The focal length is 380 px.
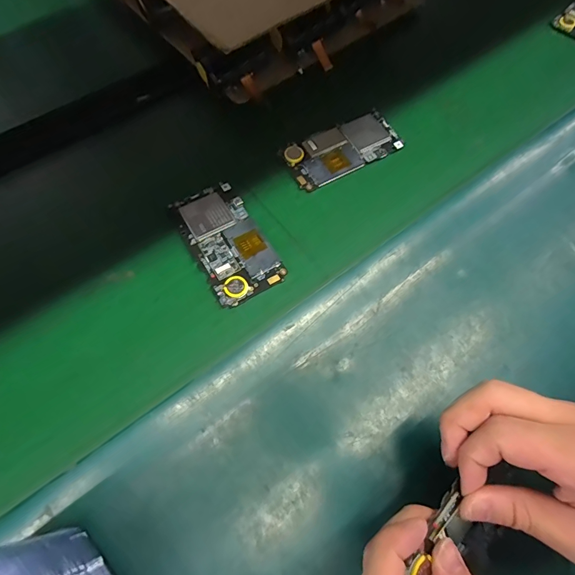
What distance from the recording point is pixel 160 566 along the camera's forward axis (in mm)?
258

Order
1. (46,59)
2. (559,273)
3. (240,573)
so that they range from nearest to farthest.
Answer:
(240,573) → (559,273) → (46,59)

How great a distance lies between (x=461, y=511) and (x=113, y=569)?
23.4 cm

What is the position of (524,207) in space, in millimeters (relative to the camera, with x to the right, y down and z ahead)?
(238, -79, 365)

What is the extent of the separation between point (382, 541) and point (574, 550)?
0.102 metres

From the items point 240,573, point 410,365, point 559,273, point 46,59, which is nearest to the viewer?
point 240,573

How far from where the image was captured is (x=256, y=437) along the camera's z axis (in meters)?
0.291

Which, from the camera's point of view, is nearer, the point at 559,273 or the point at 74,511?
the point at 74,511

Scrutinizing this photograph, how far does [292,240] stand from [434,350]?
165mm

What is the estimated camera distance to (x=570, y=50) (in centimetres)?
48.2

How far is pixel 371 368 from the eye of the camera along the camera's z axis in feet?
1.012

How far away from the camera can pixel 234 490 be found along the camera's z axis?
0.275 metres

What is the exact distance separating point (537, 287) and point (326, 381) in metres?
0.219

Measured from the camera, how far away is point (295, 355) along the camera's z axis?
0.312 metres

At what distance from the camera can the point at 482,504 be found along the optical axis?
0.193m

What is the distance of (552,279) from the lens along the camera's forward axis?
0.338m

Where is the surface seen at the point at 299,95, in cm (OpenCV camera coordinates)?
(2.3, -30.9, 64.4)

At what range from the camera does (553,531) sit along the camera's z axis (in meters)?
0.176

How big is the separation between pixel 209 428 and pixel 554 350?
302 mm

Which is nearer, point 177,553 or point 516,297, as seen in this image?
point 177,553

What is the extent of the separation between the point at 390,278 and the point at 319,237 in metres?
0.080

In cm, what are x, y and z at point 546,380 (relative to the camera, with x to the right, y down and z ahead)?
(22.4, 8.1, 30.2)

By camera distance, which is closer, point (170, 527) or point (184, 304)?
point (170, 527)
